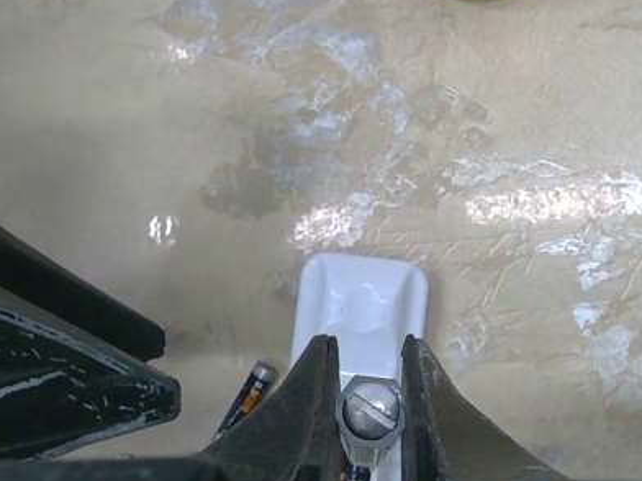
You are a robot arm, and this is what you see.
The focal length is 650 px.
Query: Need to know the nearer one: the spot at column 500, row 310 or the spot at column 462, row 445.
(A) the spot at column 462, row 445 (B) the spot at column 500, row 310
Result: (A) the spot at column 462, row 445
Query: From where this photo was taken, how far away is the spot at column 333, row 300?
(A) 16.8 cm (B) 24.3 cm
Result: (B) 24.3 cm
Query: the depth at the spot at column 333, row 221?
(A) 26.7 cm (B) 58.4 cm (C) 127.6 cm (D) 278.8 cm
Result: (A) 26.7 cm
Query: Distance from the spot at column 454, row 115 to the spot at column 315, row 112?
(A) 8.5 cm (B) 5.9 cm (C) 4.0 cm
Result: (B) 5.9 cm
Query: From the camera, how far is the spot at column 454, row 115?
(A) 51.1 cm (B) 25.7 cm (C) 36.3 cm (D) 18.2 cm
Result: (B) 25.7 cm
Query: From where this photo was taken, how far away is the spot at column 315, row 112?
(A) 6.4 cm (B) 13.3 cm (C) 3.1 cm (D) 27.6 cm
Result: (D) 27.6 cm
